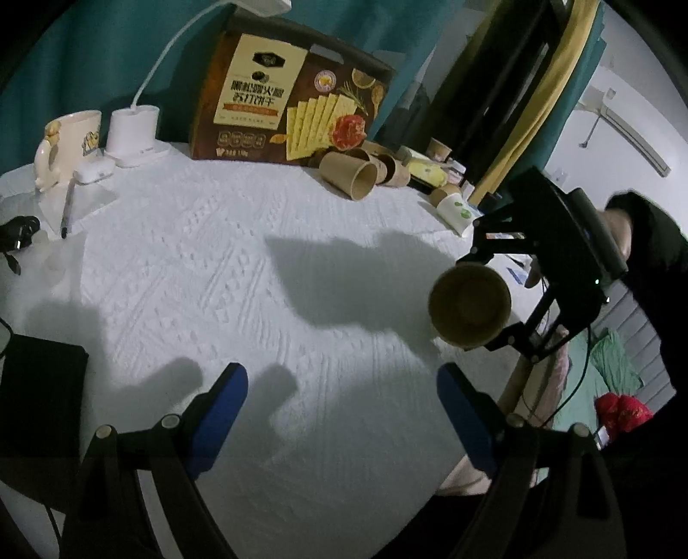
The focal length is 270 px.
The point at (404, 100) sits 1.18 m from the camera.
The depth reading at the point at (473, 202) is 1.08 m.
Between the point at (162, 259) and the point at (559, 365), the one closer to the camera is the point at (162, 259).
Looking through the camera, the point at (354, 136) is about 0.46 m away.
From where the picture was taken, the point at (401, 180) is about 0.55 m away.
